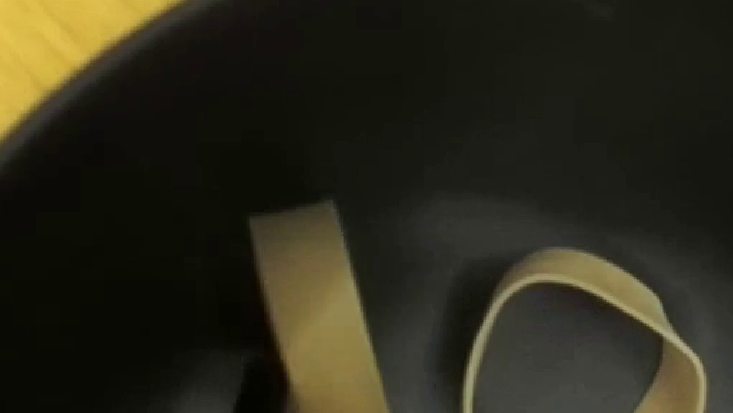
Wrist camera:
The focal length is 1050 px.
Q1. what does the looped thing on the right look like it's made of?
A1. rubber, like a rubber band

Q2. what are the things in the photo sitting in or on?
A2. a dark, rounded bowl or pan

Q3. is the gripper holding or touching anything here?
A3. i can't see the gripper clearly in this photo, so i can't tell if it's holding anything.

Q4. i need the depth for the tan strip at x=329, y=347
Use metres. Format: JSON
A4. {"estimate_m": 0.164}

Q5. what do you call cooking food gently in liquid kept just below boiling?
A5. simmering

